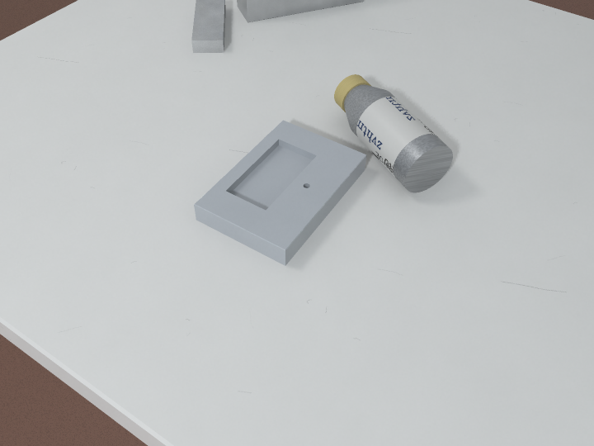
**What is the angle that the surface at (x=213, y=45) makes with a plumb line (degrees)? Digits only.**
0

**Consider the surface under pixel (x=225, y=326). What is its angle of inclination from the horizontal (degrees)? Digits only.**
0

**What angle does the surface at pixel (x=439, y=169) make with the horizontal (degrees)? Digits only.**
90

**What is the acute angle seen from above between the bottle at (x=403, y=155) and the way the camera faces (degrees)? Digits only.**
30

